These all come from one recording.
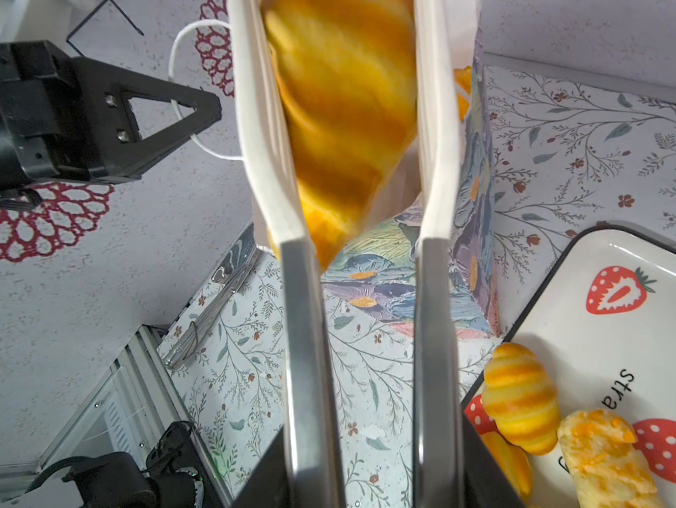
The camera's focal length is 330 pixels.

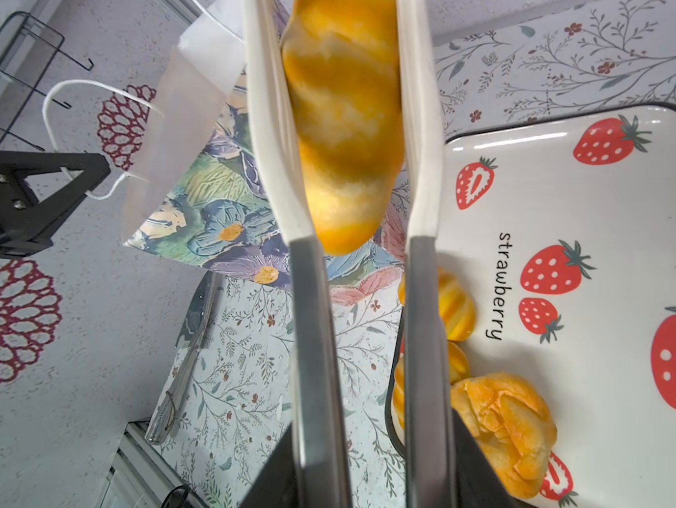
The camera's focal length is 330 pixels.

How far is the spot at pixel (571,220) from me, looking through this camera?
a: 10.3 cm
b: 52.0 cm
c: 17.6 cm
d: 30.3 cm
d
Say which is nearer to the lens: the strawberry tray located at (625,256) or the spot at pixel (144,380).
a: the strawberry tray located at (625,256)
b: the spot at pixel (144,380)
a
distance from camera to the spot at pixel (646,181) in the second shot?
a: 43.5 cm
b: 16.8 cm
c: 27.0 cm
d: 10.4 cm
c
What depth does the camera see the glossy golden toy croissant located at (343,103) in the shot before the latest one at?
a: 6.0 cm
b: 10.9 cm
b
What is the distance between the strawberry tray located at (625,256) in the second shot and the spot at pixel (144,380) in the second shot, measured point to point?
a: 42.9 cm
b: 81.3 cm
b
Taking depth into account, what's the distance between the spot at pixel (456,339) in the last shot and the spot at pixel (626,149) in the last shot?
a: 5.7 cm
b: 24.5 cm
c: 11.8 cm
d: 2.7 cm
b
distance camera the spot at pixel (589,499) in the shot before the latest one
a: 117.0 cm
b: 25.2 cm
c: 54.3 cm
b
